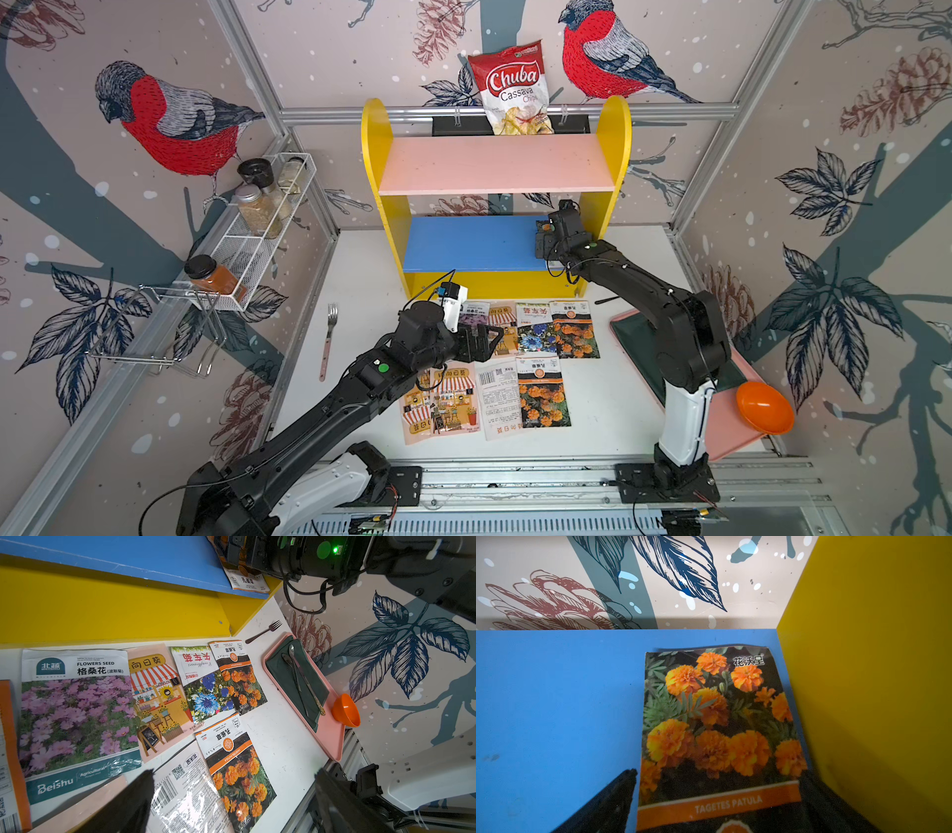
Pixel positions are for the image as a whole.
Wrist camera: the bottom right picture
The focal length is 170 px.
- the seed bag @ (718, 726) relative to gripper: 0.2 cm to the right / 0.6 cm up / 3.4 cm forward
